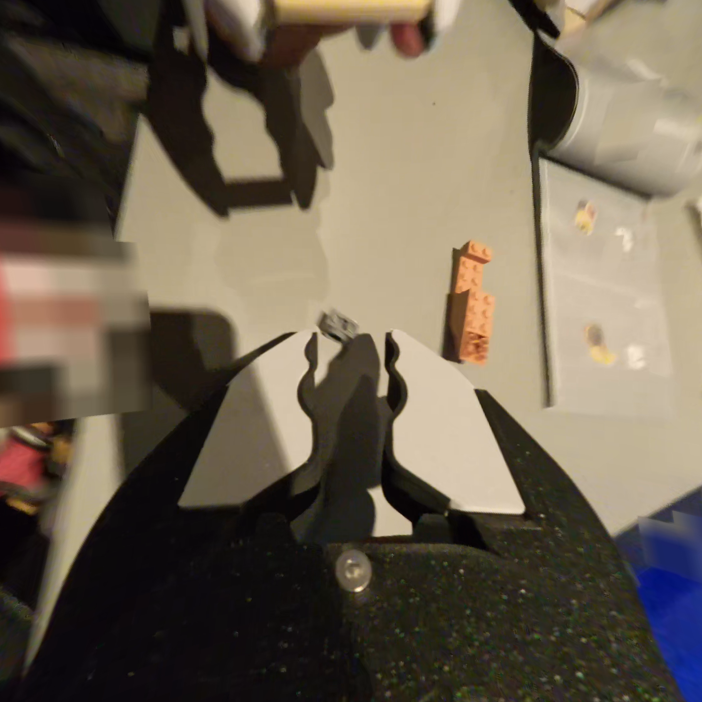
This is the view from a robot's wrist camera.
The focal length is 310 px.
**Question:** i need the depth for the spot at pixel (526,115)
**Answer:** ~24.1 cm

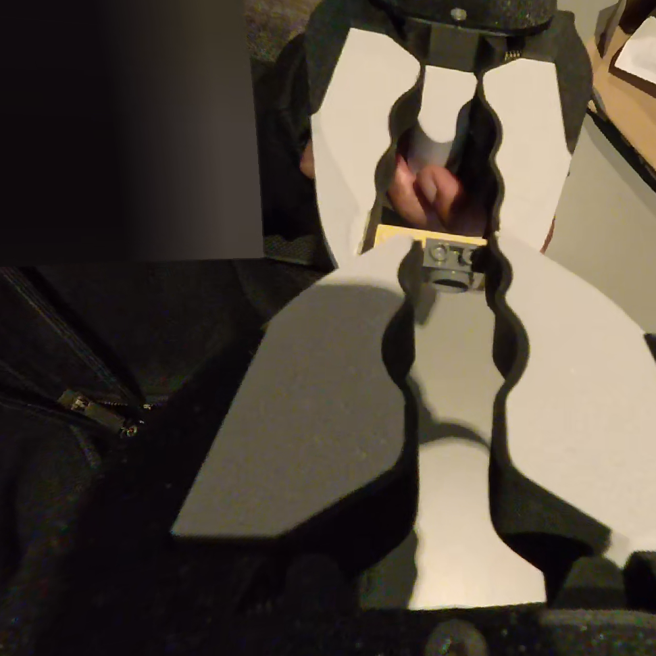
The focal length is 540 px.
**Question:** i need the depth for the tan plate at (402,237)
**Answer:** ~12.0 cm

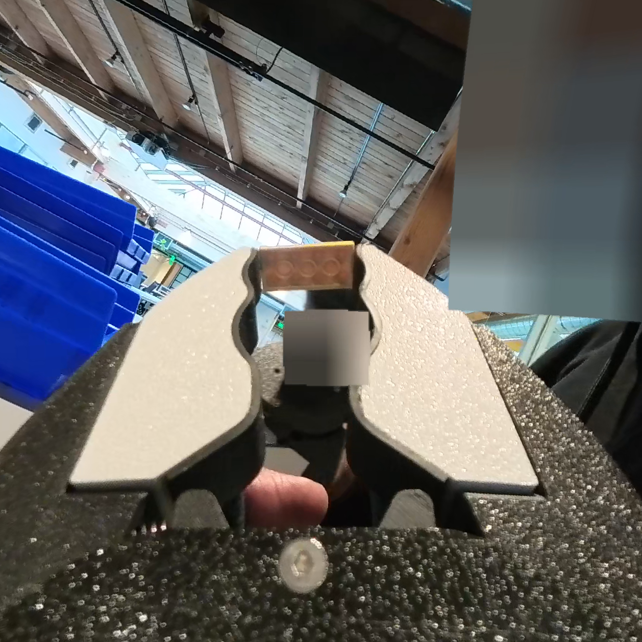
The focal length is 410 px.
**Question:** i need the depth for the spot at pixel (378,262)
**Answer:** ~11.5 cm

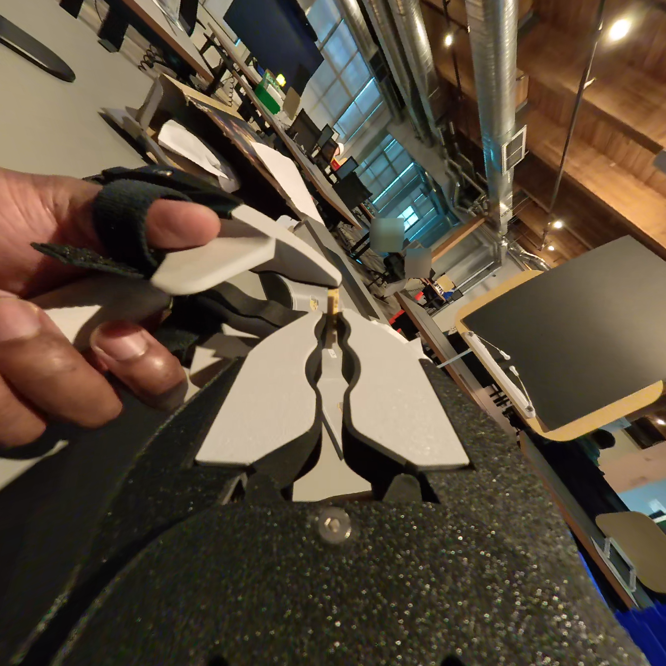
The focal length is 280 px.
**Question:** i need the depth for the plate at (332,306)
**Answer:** ~13.0 cm

